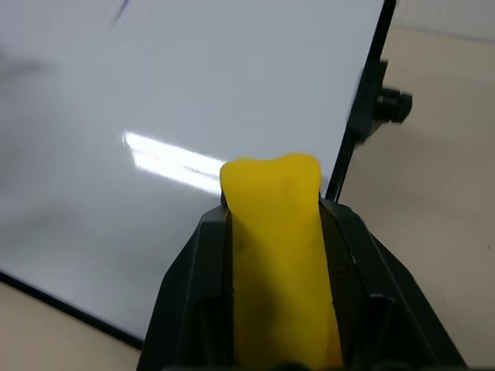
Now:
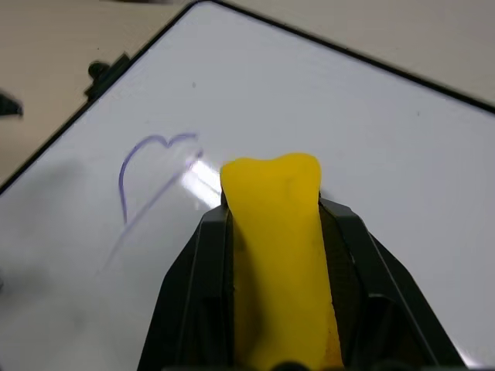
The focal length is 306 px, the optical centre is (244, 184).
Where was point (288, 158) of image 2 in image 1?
moved
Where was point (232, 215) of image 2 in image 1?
on the gripper
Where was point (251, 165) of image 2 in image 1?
moved
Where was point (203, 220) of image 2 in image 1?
on the gripper
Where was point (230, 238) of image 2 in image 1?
on the gripper
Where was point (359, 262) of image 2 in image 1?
on the gripper
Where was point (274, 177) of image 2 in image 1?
moved
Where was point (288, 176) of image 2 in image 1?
moved
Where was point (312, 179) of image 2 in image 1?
moved
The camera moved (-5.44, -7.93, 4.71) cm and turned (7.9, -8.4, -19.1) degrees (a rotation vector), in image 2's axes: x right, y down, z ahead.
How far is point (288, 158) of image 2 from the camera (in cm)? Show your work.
Same point in image 1: it moved, so can't triangulate
Depth by eye: about 10.6 cm
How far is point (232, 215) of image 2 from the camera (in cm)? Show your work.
Same point in image 1: it moves with the camera, so can't triangulate
Depth by eye: about 9.5 cm
